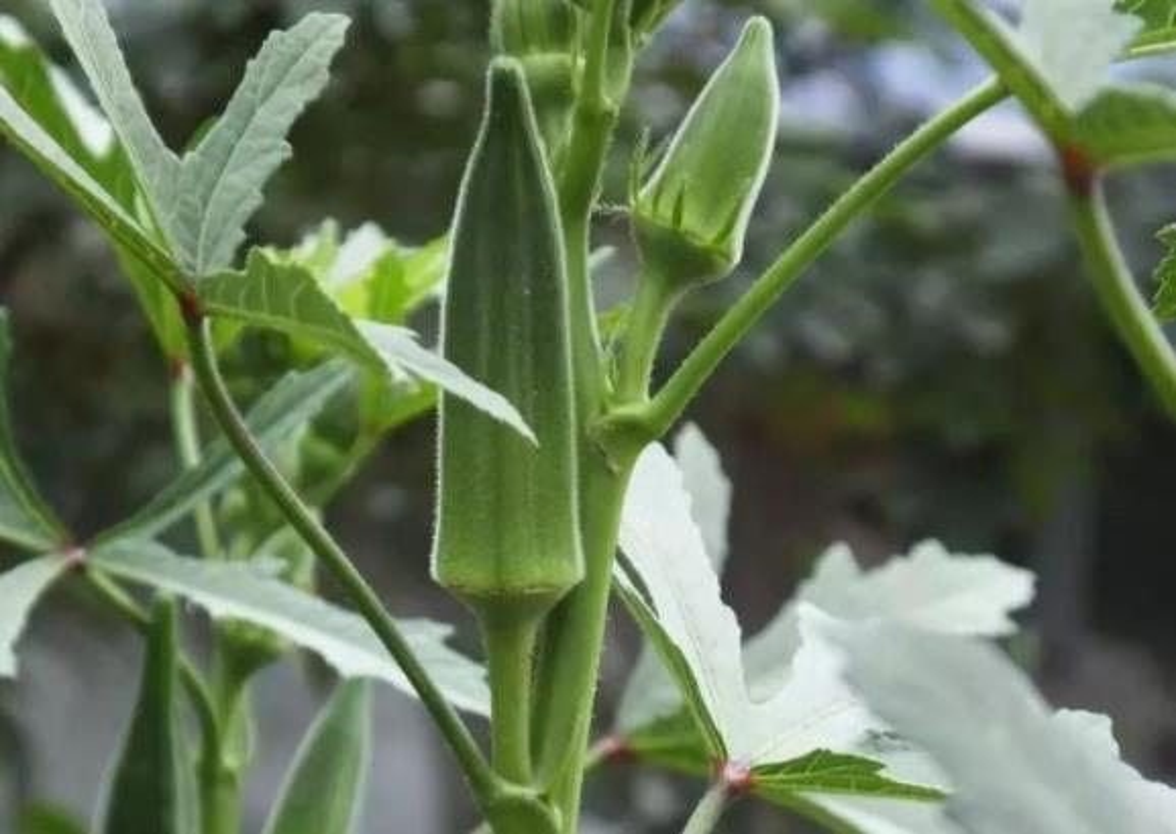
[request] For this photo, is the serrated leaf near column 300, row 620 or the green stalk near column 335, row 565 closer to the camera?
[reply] the green stalk
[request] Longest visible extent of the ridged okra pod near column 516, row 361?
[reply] approximately 0.107 metres
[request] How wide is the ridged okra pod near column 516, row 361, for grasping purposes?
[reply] approximately 0.025 metres
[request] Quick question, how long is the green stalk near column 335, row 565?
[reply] approximately 0.106 metres
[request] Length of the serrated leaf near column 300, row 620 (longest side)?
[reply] approximately 0.095 metres
